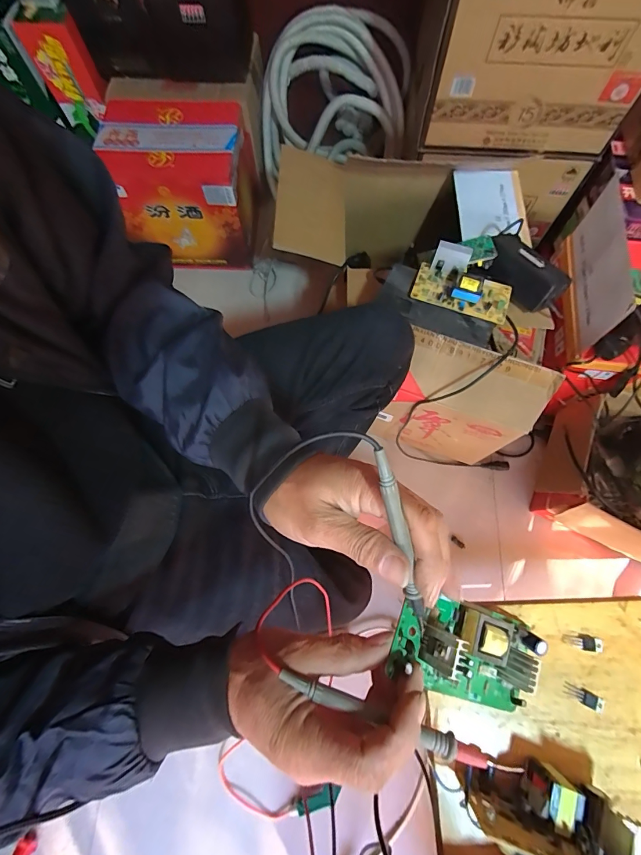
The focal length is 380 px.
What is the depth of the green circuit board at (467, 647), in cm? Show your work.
Opposite edges: (394, 630), (539, 669)
Real span ≈ 10.7 cm
Span in pixels = sqrt((539 - 394)^2 + (669 - 630)^2) = 150 px
Depth = focal length * real span / span in pixels = 380 * 10.7 / 150 = 27.1 cm
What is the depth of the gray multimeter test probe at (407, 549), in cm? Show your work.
Opposite edges: (379, 447), (423, 631)
Real span ≈ 11.8 cm
Span in pixels = sqrt((423 - 379)^2 + (631 - 447)^2) = 189 px
Depth = focal length * real span / span in pixels = 380 * 11.8 / 189 = 23.7 cm
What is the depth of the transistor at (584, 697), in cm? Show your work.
Opposite edges: (564, 685), (603, 708)
Real span ≈ 3.5 cm
Span in pixels = sqrt((603 - 564)^2 + (708 - 685)^2) = 45 px
Depth = focal length * real span / span in pixels = 380 * 3.5 / 45 = 29.6 cm
